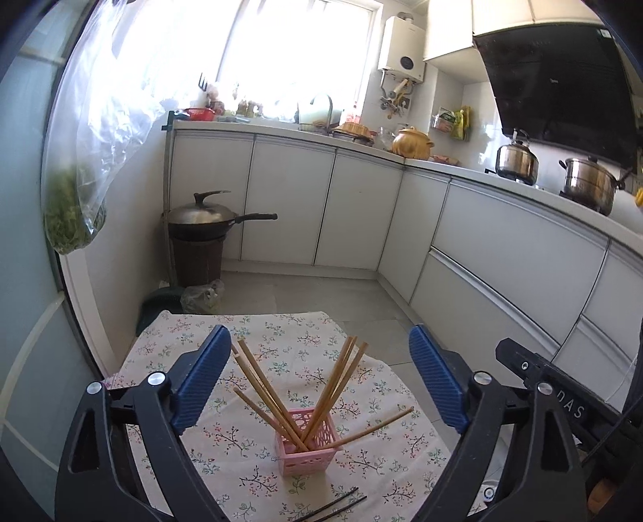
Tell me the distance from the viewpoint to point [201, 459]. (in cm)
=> 25.1
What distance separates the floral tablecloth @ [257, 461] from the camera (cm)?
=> 27.7
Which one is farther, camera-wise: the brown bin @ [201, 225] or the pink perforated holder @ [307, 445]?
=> brown bin
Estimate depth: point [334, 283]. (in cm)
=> 143.6
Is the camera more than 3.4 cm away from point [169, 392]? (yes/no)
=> Yes
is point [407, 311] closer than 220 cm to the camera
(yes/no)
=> Yes
